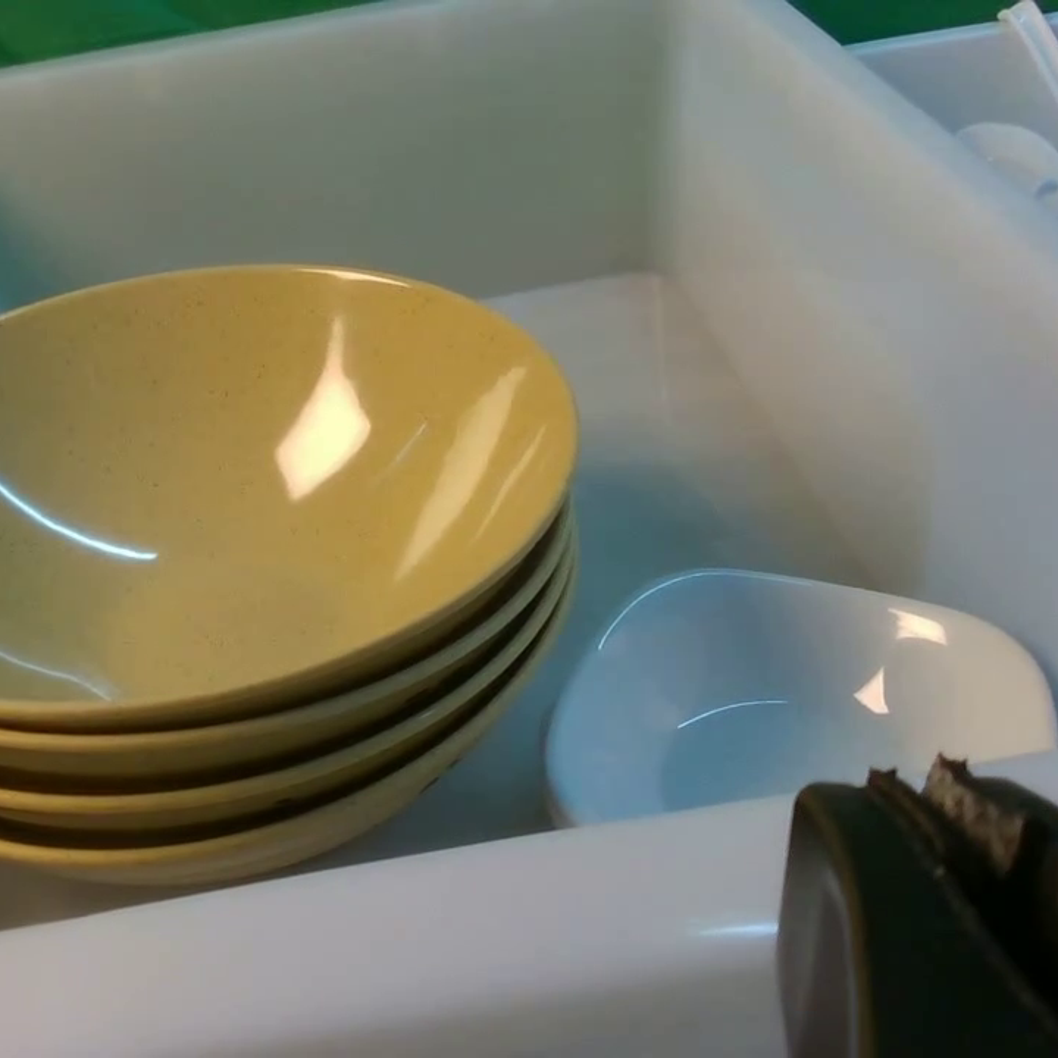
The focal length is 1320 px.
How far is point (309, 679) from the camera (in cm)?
28.1
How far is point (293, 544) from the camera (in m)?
0.461
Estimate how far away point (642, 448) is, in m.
0.555
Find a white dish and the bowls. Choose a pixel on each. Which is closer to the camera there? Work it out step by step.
White dish: at (791, 691), depth ≈ 40.2 cm
Bowls: at (175, 542), depth ≈ 46.2 cm
Depths: 40.2 < 46.2
Closer: white dish
